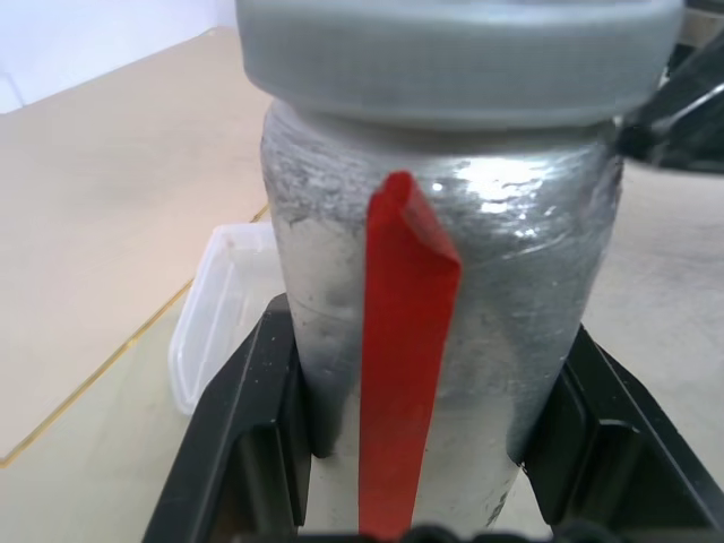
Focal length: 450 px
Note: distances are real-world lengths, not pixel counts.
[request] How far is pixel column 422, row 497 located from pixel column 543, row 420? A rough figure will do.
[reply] A straight line from pixel column 422, row 497 to pixel column 543, row 420 would be 23 millimetres long.
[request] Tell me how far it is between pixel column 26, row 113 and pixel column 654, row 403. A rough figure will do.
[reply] From pixel column 26, row 113 to pixel column 654, row 403 it is 659 millimetres.
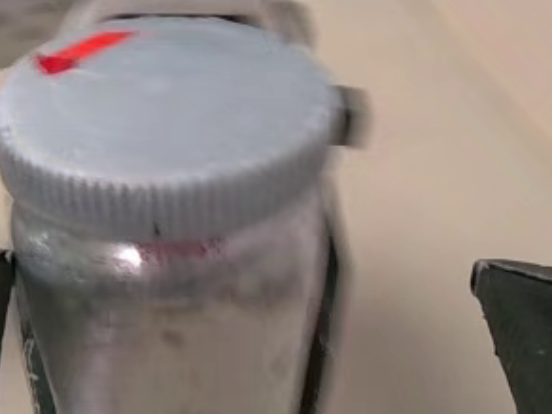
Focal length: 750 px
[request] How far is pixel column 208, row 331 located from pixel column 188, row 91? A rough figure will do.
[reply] A straight line from pixel column 208, row 331 to pixel column 188, row 91 would be 32 millimetres long.
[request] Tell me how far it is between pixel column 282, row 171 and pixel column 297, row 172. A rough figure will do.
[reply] From pixel column 282, row 171 to pixel column 297, row 172 it is 3 millimetres.
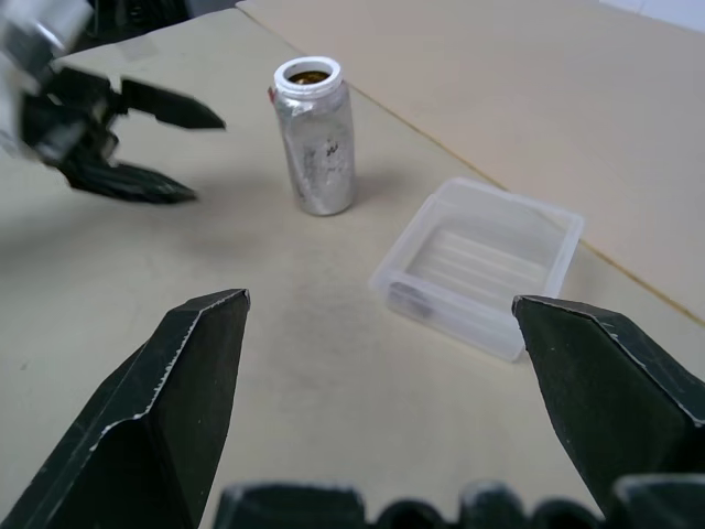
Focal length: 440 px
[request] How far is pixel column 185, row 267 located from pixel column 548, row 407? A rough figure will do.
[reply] A straight line from pixel column 185, row 267 to pixel column 548, row 407 would be 276 millimetres long.
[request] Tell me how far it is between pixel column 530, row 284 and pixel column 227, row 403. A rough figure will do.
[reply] From pixel column 530, row 284 to pixel column 227, row 403 it is 246 millimetres.
